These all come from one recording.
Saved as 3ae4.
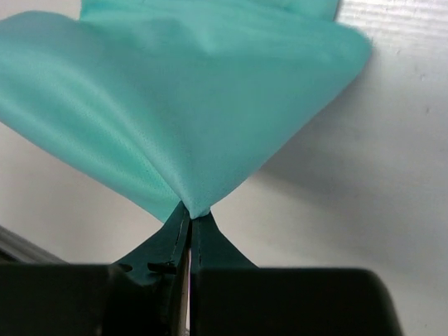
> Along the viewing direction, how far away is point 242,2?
23.9 cm
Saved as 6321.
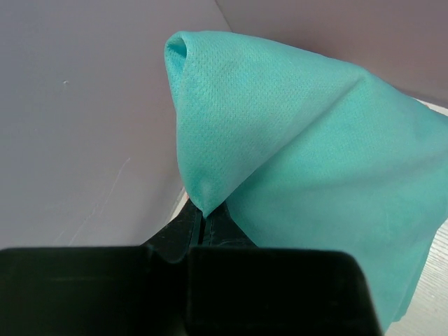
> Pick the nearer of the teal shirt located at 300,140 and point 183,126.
point 183,126
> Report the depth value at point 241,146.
11.4 cm
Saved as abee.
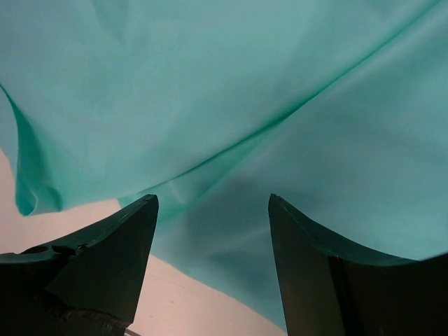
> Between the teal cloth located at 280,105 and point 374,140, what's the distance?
6.1 cm
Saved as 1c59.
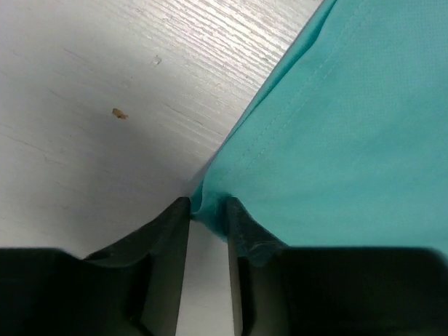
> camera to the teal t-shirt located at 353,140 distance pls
15.1 cm
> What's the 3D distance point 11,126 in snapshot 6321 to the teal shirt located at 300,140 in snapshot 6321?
21.4 cm
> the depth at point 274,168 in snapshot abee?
19.0 cm
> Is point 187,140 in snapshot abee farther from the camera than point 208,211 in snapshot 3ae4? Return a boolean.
true
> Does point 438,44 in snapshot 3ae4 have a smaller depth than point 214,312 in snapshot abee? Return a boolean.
true
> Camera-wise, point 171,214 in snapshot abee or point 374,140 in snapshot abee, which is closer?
point 374,140 in snapshot abee
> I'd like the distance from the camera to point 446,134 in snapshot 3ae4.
22.5 cm
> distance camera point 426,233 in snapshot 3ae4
24.9 cm
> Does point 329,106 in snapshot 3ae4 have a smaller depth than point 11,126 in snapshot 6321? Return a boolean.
false
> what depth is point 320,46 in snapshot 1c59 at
13.5 cm
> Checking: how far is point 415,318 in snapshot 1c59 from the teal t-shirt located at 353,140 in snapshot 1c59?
13.4 cm
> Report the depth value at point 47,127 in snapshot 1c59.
12.5 cm
